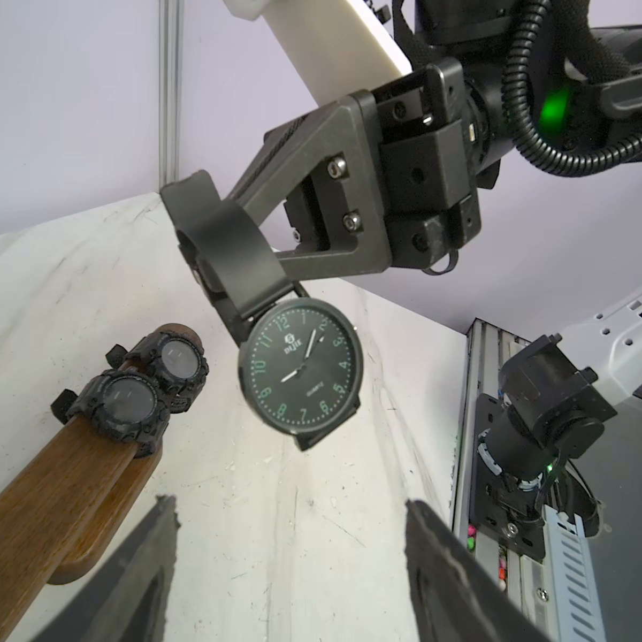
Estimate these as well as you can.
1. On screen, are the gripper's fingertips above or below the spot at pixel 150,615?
The gripper's fingertips appear above the spot at pixel 150,615 in the 2D image.
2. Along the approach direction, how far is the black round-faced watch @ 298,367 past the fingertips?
34 mm along the approach axis.
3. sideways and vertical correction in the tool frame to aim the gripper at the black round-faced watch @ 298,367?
It's 1 mm right and 22 mm up.
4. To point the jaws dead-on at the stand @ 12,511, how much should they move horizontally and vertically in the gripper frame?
It's 163 mm left and 99 mm down.
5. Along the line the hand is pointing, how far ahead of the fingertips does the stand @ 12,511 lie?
That'd be 75 mm.
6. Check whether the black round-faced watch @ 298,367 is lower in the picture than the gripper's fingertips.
No.
